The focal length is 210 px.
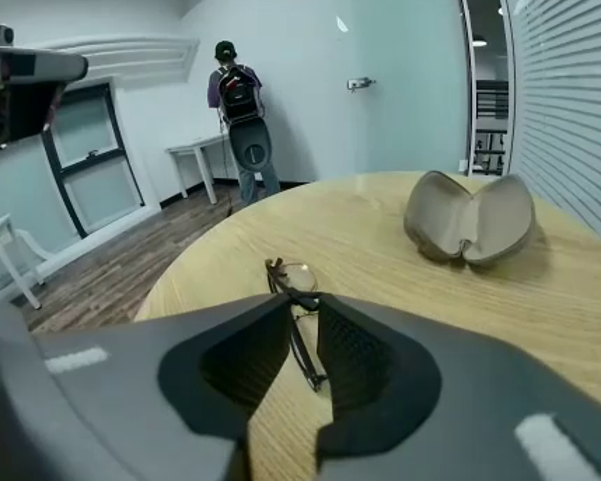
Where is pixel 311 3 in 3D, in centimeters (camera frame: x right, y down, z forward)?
(8.3, -187.4, 104.2)

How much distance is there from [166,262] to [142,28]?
9.413 ft

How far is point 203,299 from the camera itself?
8.92 inches

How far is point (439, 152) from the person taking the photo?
4.352 ft

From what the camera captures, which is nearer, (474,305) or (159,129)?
(474,305)

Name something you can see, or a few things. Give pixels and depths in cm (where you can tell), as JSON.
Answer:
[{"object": "backpack", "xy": [237, 91]}, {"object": "case", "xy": [470, 219], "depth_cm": 22.9}, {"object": "lenses", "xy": [292, 281], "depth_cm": 23.0}]

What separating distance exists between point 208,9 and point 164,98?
130.7cm

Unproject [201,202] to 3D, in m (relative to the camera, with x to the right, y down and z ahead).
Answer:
(-1.281, -0.447, 2.555)

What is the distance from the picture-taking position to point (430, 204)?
0.24 meters

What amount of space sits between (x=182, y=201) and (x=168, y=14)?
2666mm

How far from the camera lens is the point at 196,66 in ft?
6.68

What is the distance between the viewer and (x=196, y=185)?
117.46 inches

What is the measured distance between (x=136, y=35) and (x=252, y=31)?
127.1 centimetres

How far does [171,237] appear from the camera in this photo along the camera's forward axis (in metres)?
1.89

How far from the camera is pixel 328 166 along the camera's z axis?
75.98 inches

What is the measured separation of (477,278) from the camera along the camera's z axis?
17.7 cm

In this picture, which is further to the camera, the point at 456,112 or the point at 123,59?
the point at 123,59

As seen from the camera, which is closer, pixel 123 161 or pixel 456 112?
pixel 456 112
